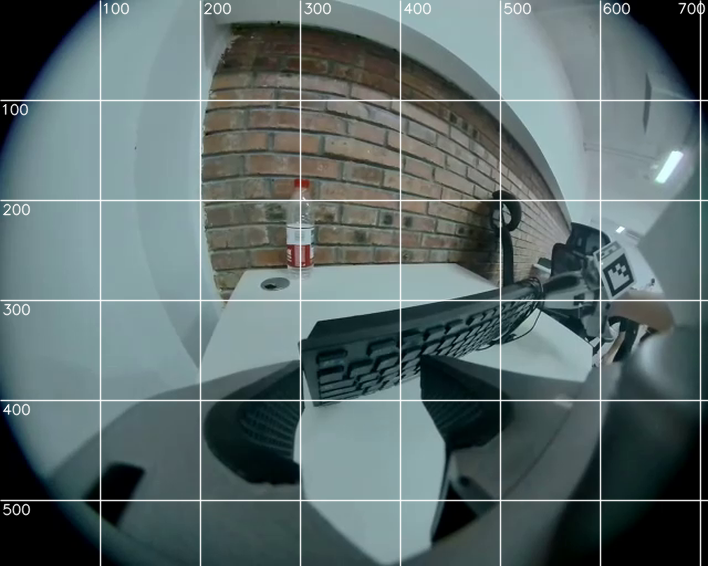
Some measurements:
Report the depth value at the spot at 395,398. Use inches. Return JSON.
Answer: {"estimate_in": 6.3}
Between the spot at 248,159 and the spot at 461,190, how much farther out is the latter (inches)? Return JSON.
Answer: {"estimate_in": 9.8}
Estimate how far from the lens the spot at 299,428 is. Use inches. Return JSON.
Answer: {"estimate_in": 4.8}
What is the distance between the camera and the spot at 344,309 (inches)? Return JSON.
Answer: {"estimate_in": 11.9}
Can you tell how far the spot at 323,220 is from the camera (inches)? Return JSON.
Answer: {"estimate_in": 16.9}
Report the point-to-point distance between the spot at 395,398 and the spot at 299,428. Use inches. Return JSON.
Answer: {"estimate_in": 4.0}
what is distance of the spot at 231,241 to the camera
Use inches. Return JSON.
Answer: {"estimate_in": 14.3}
